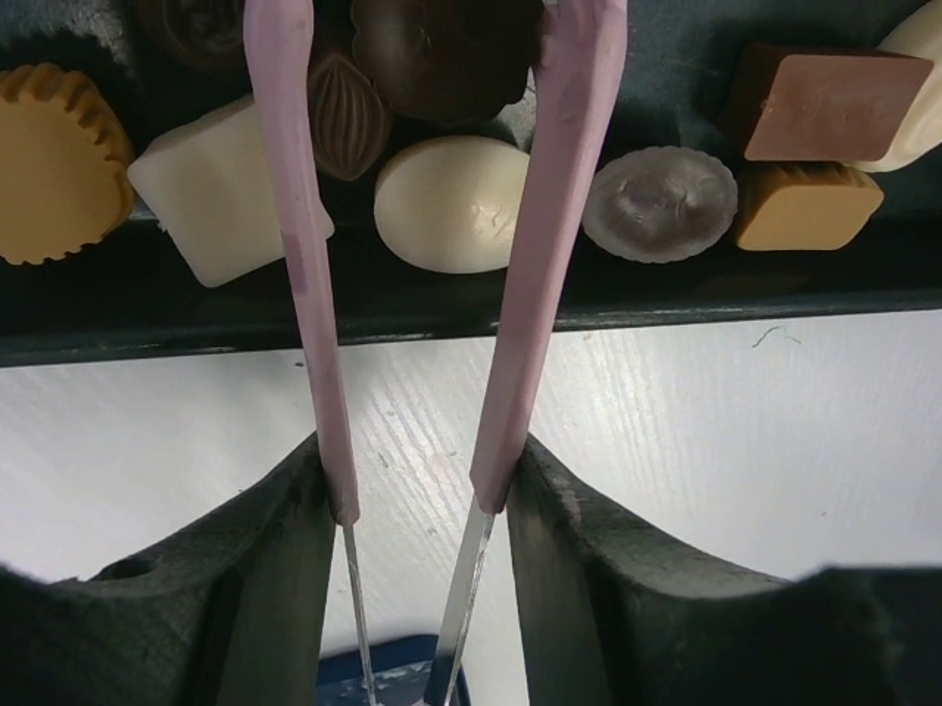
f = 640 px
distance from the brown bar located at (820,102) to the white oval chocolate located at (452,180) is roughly 76 mm
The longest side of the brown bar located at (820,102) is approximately 37 mm.
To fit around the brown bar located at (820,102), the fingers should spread 23 mm.
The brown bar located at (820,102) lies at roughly 126 mm from the camera.
